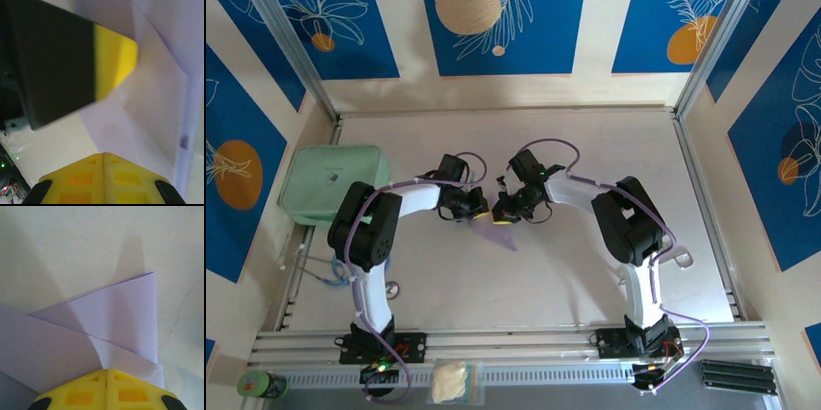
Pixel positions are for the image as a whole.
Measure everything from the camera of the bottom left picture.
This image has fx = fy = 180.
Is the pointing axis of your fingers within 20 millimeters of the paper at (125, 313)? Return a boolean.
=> false
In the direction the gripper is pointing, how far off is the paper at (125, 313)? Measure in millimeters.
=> 13 millimeters
